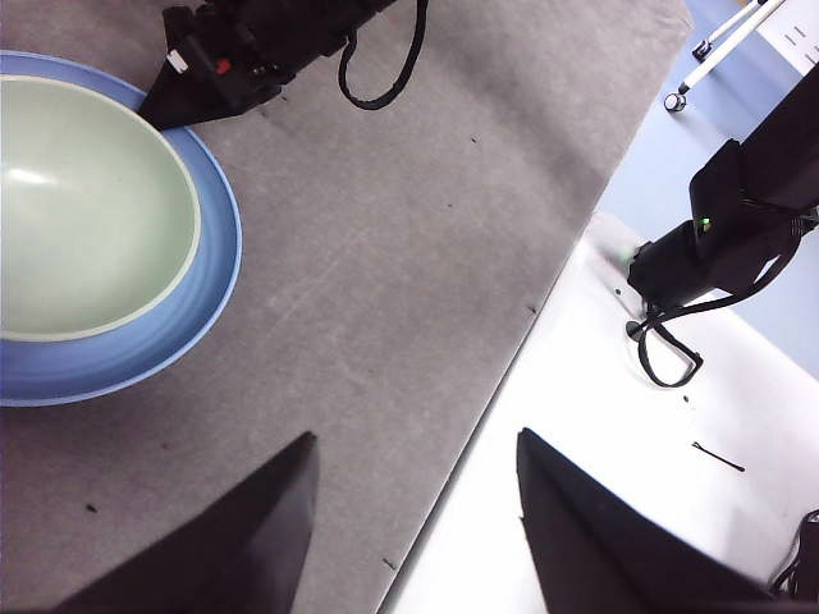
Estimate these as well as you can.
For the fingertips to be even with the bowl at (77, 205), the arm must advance 8.9 in.
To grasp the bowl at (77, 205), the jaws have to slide left.
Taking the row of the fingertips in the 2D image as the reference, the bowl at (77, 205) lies above it.
